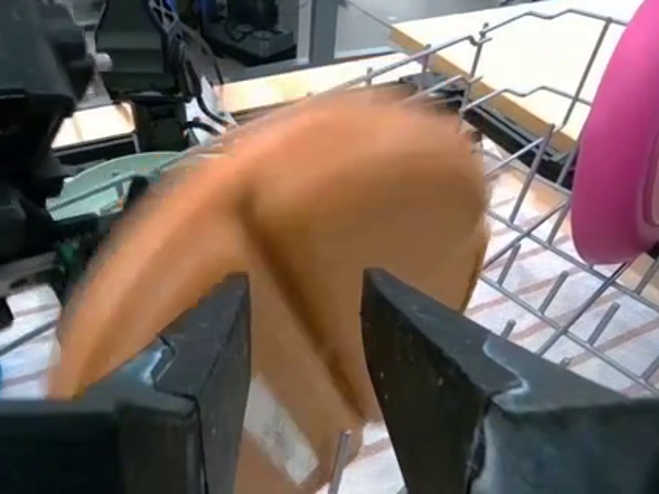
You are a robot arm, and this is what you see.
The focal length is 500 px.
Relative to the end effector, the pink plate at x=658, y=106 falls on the right.
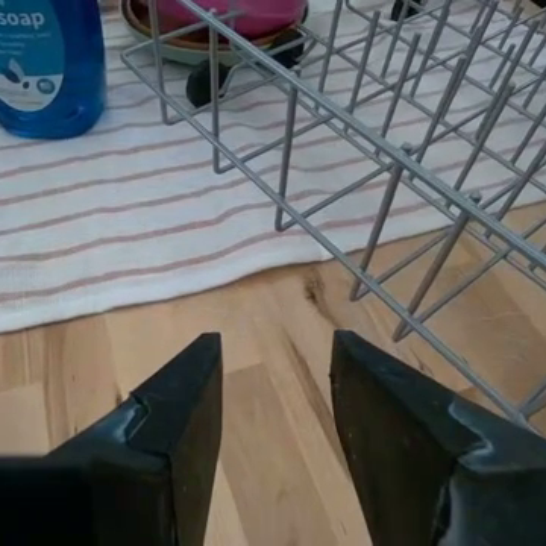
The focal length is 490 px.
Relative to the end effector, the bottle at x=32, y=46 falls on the left.
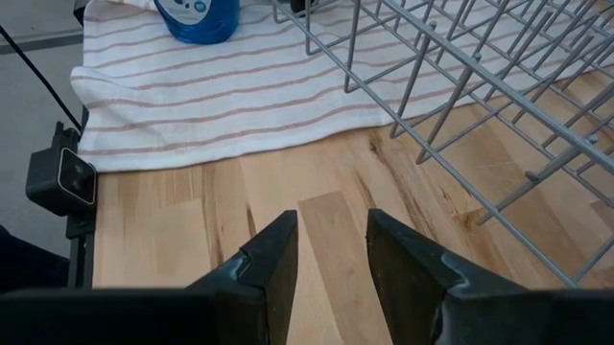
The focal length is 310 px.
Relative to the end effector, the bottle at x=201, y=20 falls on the left.
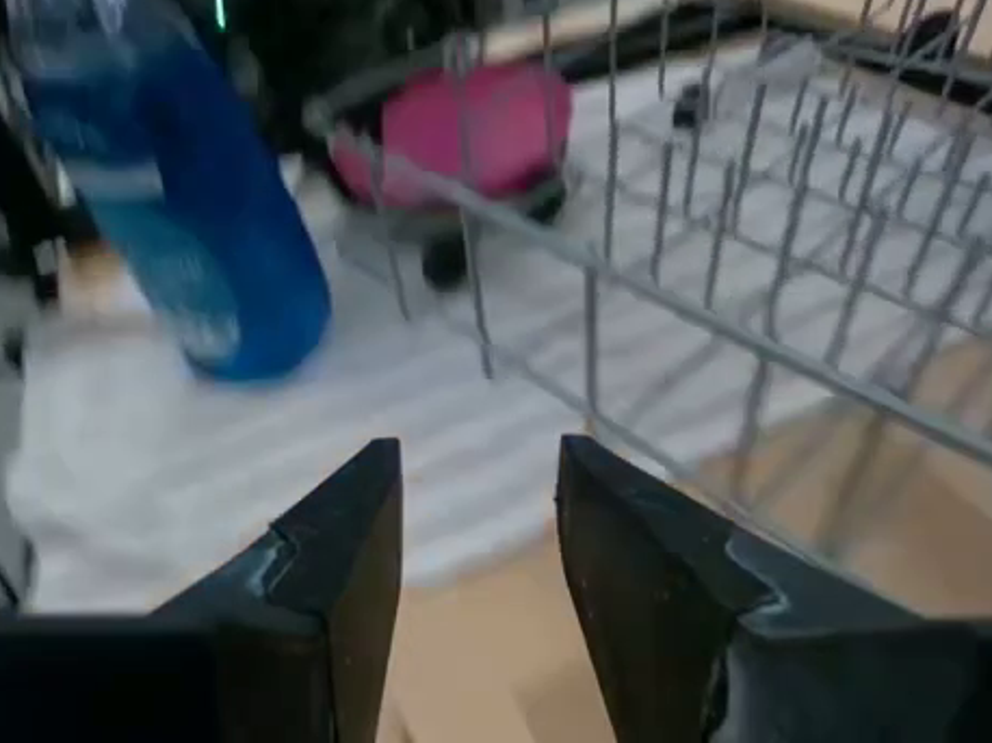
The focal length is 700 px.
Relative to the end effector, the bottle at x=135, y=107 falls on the left.
